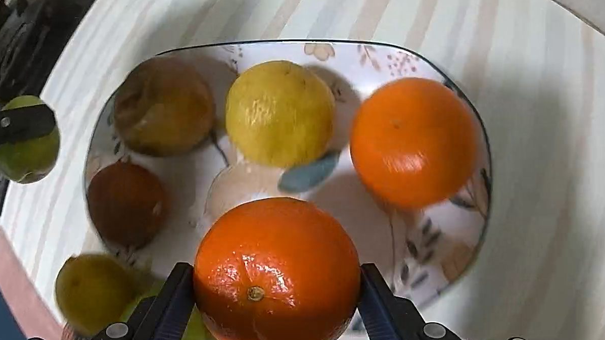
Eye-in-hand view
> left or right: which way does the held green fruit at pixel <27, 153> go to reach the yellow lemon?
right
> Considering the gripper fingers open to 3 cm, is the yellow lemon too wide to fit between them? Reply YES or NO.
YES
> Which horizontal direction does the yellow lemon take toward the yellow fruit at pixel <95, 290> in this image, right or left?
left
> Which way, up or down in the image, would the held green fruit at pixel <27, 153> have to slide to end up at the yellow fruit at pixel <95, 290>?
down
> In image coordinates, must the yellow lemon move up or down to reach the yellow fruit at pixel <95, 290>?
down
